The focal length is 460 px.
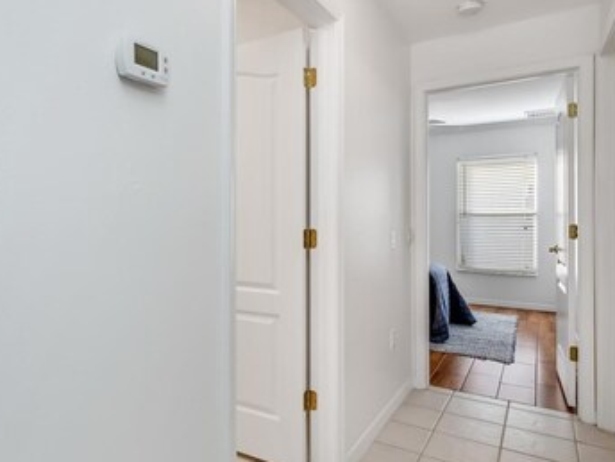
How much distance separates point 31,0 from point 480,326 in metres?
5.30

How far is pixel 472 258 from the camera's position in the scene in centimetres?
689

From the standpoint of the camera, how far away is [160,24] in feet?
3.54

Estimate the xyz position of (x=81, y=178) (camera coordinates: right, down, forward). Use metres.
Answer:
(-0.48, -0.11, 0.87)

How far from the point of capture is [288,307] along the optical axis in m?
2.26

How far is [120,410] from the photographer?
0.99 m

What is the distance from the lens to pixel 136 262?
3.37 feet

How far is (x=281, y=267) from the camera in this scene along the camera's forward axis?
2276mm

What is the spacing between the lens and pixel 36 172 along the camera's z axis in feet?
2.55

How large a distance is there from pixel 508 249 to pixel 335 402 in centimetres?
511

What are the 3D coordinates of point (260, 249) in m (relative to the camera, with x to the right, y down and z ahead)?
(-0.26, 0.09, 2.31)

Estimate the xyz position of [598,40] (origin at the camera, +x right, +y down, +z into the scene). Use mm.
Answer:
(1592, -1103, 3066)

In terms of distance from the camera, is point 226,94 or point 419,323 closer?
point 226,94

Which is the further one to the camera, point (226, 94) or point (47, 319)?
point (226, 94)

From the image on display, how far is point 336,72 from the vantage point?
2208 mm

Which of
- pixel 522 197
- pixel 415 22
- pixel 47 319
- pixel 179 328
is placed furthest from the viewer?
pixel 522 197

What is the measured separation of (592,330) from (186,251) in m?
2.76

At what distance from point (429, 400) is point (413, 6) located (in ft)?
8.21

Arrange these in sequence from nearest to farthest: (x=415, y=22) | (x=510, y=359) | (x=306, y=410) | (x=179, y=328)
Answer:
(x=179, y=328)
(x=306, y=410)
(x=415, y=22)
(x=510, y=359)

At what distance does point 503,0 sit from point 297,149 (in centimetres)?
162

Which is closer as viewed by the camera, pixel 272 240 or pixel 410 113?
pixel 272 240

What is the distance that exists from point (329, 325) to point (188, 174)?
1.24 m

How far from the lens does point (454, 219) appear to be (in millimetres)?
6958
